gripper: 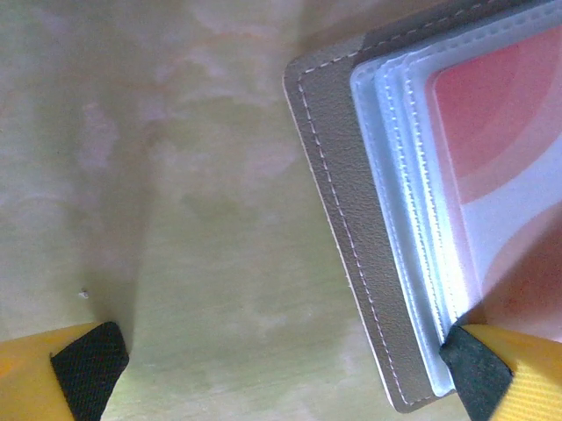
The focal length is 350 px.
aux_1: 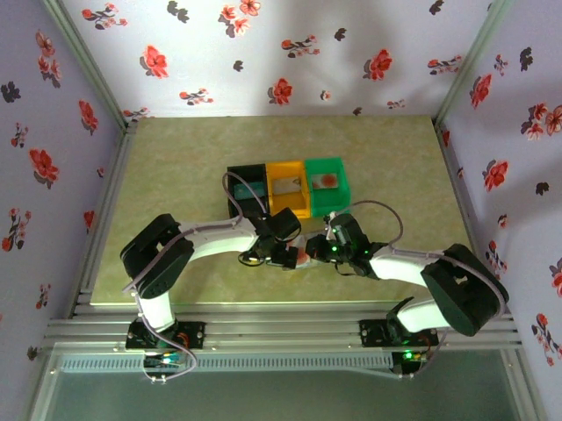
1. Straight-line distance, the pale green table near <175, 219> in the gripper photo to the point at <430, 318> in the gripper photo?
The estimated distance from the point at <430, 318> in the gripper photo to the pale green table near <175, 219> in the gripper photo is 7.3 cm.
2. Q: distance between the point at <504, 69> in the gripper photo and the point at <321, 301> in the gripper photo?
The actual distance between the point at <504, 69> in the gripper photo and the point at <321, 301> in the gripper photo is close to 6.8 cm.
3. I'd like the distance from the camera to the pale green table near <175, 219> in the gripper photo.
The depth of the pale green table near <175, 219> in the gripper photo is 8.3 cm.
